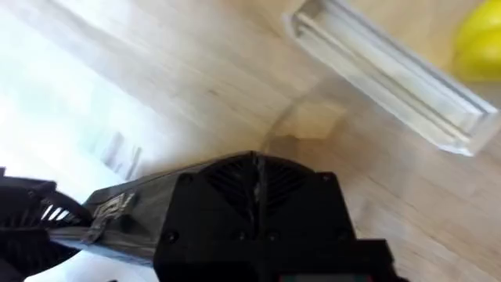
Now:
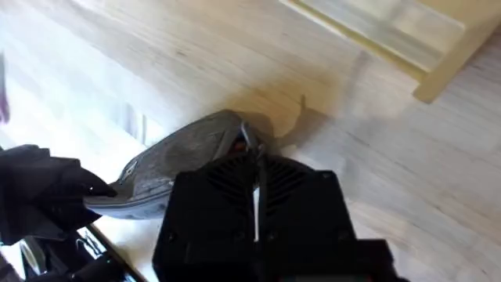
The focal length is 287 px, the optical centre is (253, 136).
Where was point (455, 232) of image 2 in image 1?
[445, 256]
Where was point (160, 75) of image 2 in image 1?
[178, 108]
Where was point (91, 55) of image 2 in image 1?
[81, 74]
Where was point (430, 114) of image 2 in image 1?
[431, 167]
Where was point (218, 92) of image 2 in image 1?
[249, 132]
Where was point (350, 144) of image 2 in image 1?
[370, 187]
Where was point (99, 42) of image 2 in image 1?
[98, 63]
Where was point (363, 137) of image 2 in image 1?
[382, 182]
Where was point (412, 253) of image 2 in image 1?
[413, 277]
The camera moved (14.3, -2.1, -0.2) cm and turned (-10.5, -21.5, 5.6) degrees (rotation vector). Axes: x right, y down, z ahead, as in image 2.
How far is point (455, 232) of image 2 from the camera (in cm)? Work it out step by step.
Same point in image 1: (445, 256)
Lens distortion: small
Without the rotation = (445, 256) rotated by (10.5, 21.5, -5.6) degrees = (656, 204)
Disparity in x = 656 - 455 = 201 px
Pixels from centre = 656 - 253 = 403 px
Depth = (focal length · move right - pixels from centre · move ahead) / disparity = (287 · 14.3 - 403 · (-0.2)) / 201 = (4104.1 - (-80.6)) / 201 = 4184.7 / 201 = 20.8 cm
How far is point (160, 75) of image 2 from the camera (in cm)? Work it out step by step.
Same point in image 1: (178, 108)
Lens distortion: small
Without the rotation = (178, 108) rotated by (10.5, 21.5, -5.6) degrees = (282, 57)
Disparity in x = 282 - 160 = 122 px
Pixels from centre = 282 - 253 = 29 px
Depth = (focal length · move right - pixels from centre · move ahead) / disparity = (287 · 14.3 - 29 · (-0.2)) / 122 = (4104.1 - (-5.8)) / 122 = 4109.9 / 122 = 33.7 cm
